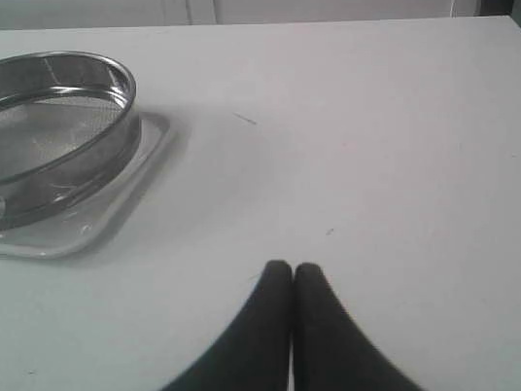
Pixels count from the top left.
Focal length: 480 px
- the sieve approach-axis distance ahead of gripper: 35.7 cm
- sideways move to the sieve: 22.0 cm left
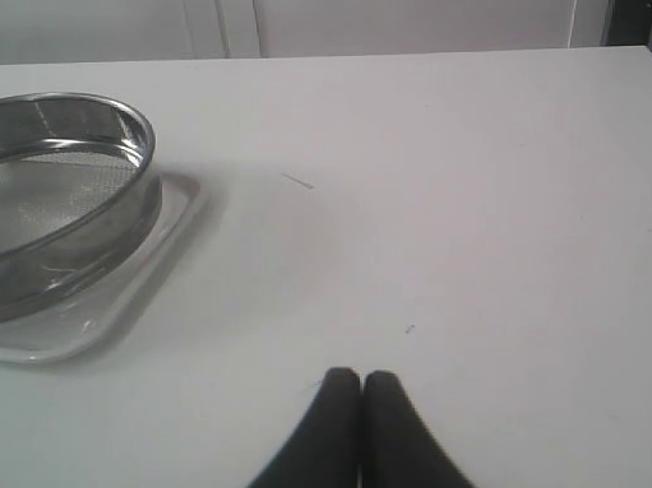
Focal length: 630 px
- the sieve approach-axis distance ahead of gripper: 35.5 cm
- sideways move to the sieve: 21.9 cm left
